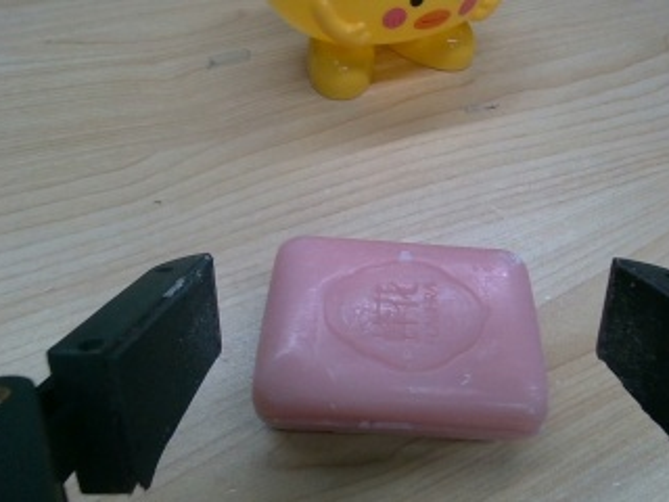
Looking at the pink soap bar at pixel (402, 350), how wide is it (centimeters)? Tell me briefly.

5.2 centimeters, roughly.

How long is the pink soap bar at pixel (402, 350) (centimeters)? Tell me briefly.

That's around 7.5 centimeters.

